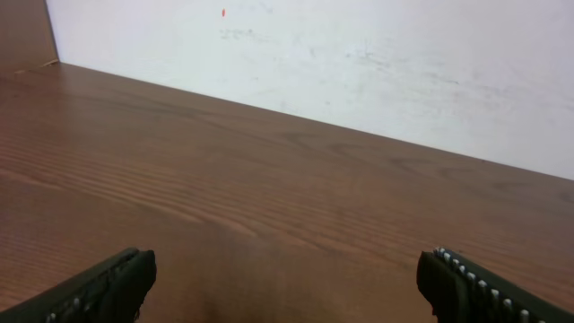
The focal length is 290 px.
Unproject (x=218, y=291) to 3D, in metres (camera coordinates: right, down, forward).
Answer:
(-0.063, 0.114, 0.256)

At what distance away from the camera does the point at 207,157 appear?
423 millimetres

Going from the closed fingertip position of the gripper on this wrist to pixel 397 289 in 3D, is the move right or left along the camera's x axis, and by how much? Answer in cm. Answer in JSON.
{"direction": "right", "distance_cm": 11.0}

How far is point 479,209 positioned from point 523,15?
32.6cm

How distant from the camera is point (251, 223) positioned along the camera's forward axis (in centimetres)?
33.1

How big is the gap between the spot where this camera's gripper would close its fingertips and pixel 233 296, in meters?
0.186

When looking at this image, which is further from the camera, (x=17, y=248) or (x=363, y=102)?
(x=363, y=102)

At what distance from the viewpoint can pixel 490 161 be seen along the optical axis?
603mm

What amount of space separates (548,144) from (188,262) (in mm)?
691

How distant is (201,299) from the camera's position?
0.247 m

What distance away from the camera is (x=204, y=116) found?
52.5 centimetres

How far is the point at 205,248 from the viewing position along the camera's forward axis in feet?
0.951

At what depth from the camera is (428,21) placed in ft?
1.608

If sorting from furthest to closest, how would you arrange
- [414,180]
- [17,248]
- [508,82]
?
1. [508,82]
2. [414,180]
3. [17,248]

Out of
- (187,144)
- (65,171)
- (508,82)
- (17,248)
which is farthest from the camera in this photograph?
(508,82)

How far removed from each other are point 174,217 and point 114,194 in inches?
3.05

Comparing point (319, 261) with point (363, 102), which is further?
point (363, 102)

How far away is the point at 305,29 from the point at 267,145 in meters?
0.222

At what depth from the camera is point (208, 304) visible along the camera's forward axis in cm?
24.4

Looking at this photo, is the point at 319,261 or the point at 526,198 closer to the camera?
the point at 319,261

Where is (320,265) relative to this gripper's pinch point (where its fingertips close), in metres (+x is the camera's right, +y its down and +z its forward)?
(0.033, 0.073, 0.205)

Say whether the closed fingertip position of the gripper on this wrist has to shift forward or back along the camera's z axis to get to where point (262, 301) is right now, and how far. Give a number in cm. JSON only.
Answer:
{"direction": "forward", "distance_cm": 16.0}

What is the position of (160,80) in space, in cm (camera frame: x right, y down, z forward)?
(-26.5, -16.7, 59.6)

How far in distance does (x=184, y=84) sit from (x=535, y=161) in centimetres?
74.1

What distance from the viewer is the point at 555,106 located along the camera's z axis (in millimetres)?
537

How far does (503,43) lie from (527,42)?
38 millimetres

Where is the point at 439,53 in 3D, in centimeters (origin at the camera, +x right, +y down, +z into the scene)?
(26.4, -19.2, 51.2)
